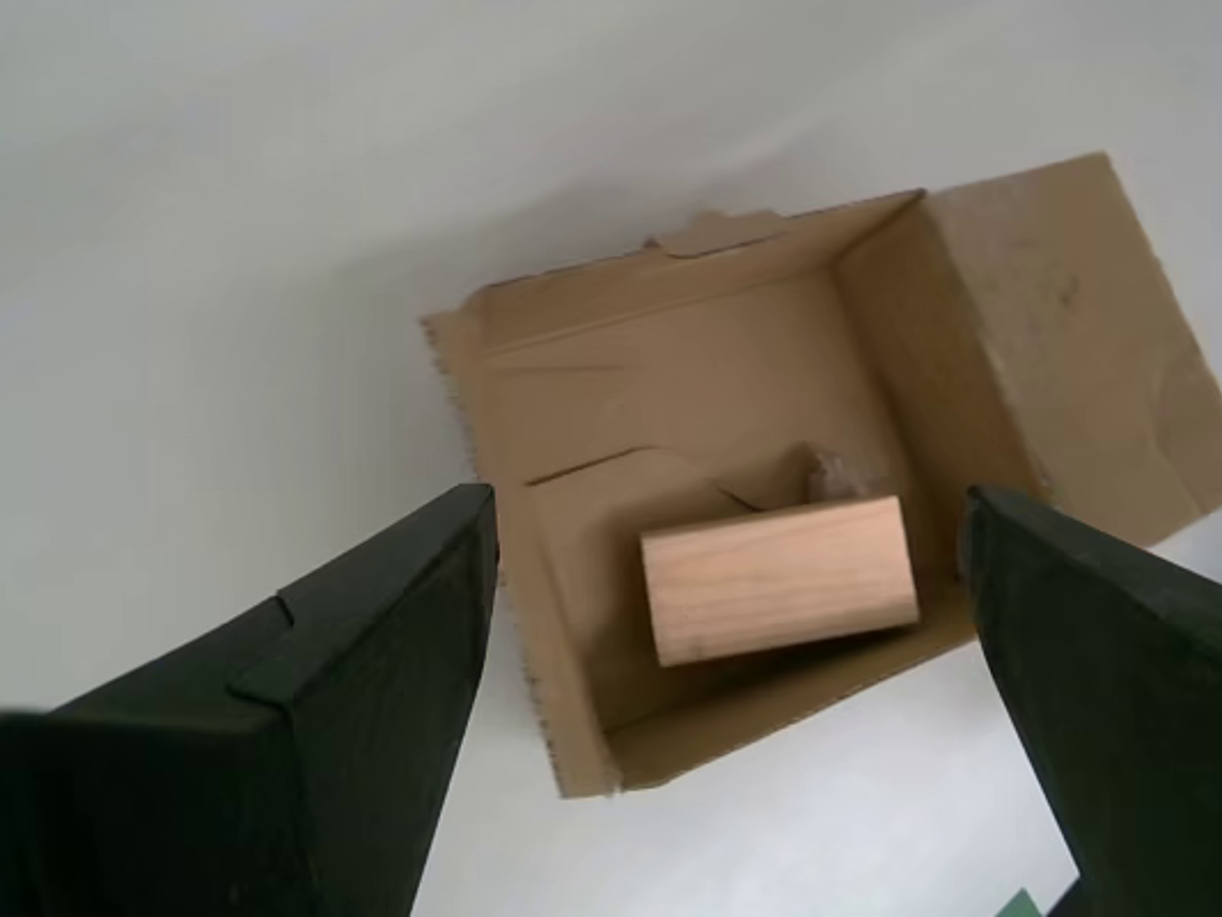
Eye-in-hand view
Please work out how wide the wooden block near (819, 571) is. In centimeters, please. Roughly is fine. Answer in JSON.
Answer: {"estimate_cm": 6}
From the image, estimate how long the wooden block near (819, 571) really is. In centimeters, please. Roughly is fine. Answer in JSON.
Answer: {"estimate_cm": 12}
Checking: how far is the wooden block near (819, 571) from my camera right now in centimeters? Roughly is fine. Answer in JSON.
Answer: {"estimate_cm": 42}
